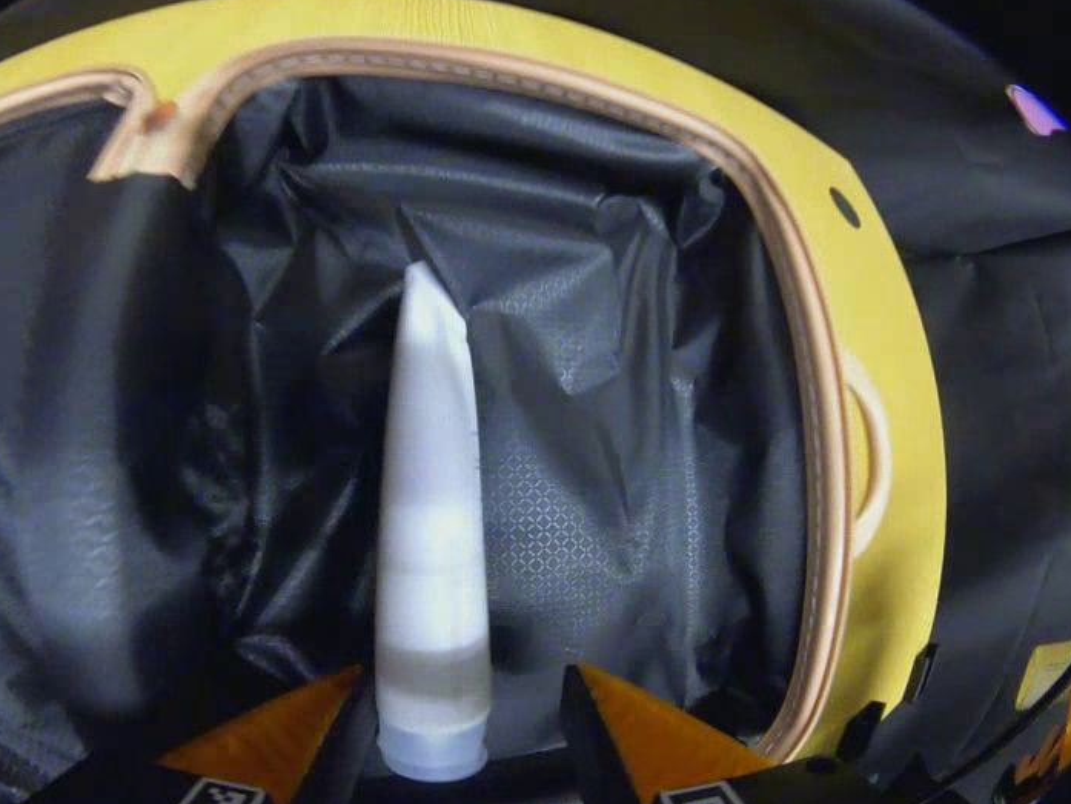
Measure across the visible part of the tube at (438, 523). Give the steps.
True size ≈ 2.9 cm
Edge pixels: (378, 523), (483, 523)
Size in the image = 483 − 378 = 105 px
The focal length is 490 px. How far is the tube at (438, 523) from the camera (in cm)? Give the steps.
Distance = focal length × true size ÷ size in the image = 490 × 2.9 ÷ 105 = 13.5 cm
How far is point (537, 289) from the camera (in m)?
0.177
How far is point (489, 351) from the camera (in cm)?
16.9
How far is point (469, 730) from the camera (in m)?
0.118
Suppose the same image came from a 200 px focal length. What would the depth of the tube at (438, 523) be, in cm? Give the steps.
Distance = focal length × true size ÷ size in the image = 200 × 2.9 ÷ 105 = 5.5 cm
